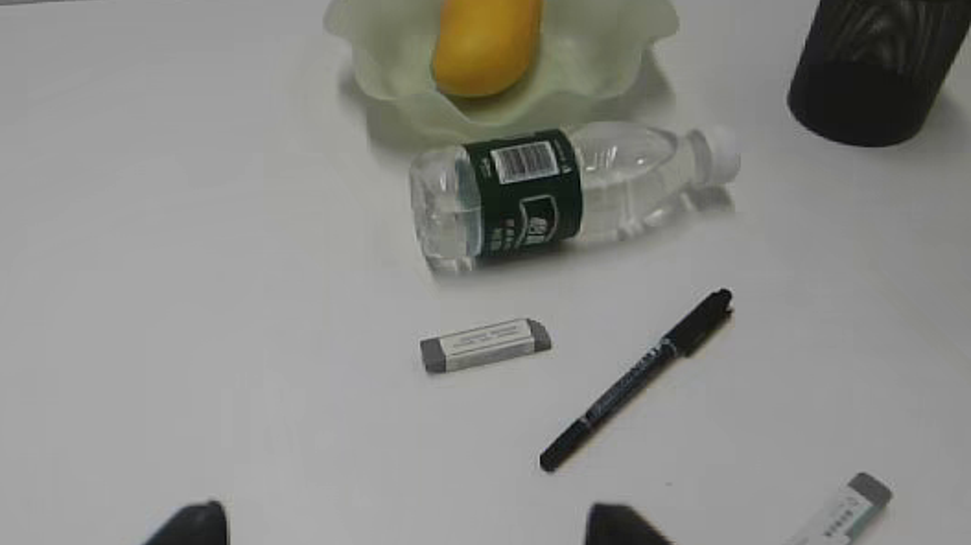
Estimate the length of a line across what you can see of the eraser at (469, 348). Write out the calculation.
Physical size ≈ 6.4 cm
Opposite edges: (423, 359), (547, 331)
Size in the image = √((547 − 423)² + (359 − 331)²) = 127 px
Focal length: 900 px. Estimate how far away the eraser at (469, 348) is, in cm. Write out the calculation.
Distance from the camera = focal length × physical size ÷ size in the image = 900 × 6.4 ÷ 127 = 45.4 cm
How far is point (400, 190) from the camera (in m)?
0.53
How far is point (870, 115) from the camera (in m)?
0.52
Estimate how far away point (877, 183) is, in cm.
51.7
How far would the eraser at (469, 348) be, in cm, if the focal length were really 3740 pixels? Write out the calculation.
Distance from the camera = focal length × physical size ÷ size in the image = 3740 × 6.4 ÷ 127 = 188.5 cm
